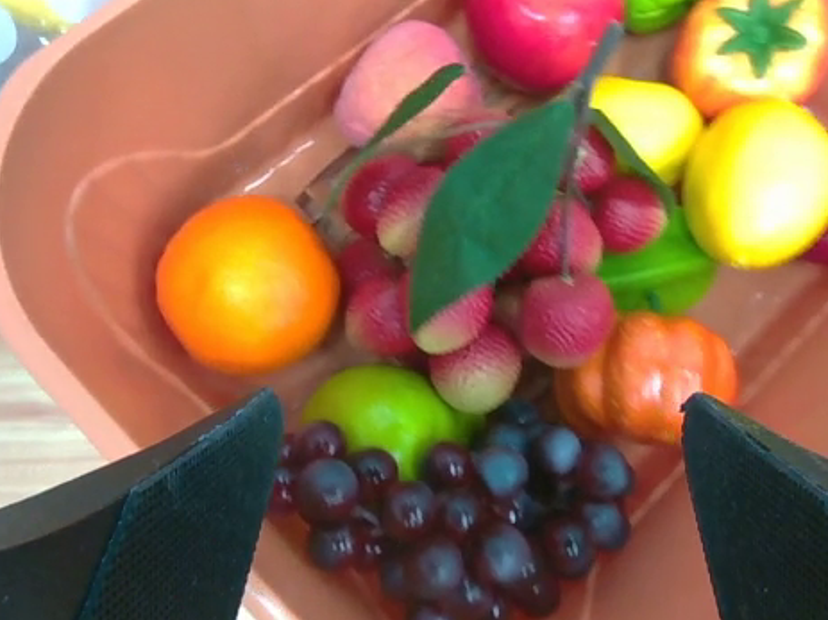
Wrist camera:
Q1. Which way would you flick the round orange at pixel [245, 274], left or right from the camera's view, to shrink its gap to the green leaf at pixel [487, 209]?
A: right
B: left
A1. A

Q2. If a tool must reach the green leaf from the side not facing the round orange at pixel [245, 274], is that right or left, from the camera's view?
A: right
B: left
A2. A

